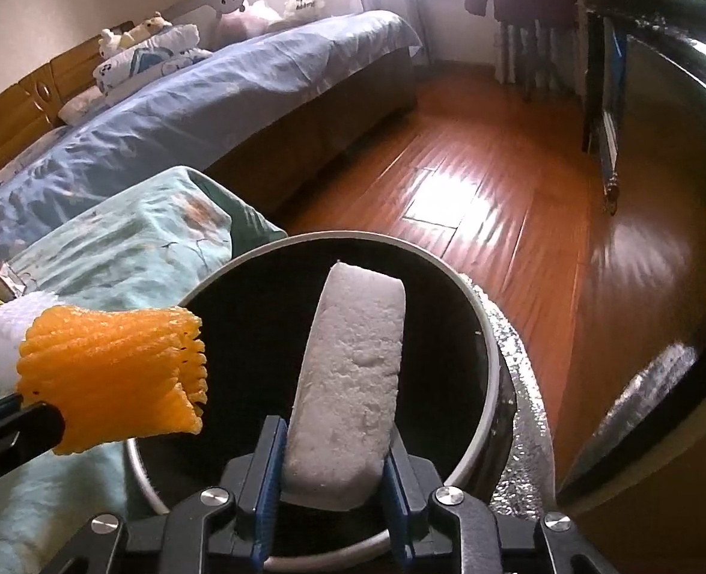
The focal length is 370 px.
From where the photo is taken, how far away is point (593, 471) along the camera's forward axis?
0.690ft

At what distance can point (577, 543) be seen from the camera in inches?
2.13

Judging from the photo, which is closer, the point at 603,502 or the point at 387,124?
the point at 603,502

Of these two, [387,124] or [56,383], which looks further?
[387,124]

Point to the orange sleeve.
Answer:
(112, 375)

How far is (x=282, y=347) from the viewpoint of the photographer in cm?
27.0

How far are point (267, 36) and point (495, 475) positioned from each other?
204.0 centimetres

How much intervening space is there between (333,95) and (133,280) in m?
1.099

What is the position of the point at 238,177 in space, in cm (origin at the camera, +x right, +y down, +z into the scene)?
(-28.8, -28.7, 89.5)

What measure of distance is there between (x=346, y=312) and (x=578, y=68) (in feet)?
7.541

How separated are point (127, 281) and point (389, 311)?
20.5cm

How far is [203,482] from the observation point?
18.2 centimetres

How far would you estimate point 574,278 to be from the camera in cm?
76.7

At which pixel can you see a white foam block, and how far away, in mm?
(353, 375), 105 mm

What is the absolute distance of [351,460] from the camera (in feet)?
0.294

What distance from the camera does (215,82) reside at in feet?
2.496

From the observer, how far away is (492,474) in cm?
15.8

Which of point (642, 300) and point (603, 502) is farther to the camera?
point (642, 300)

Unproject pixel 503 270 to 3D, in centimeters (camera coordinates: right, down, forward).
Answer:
(35.6, -4.7, 83.0)
